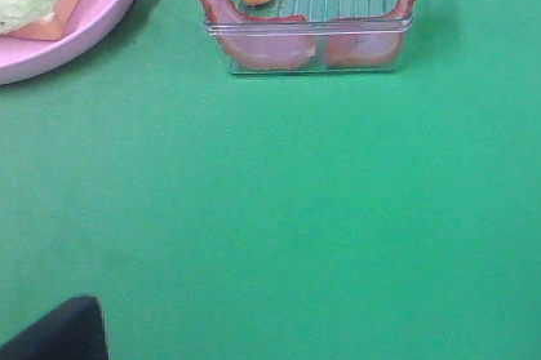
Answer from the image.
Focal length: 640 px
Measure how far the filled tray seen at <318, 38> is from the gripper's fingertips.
30.4 centimeters
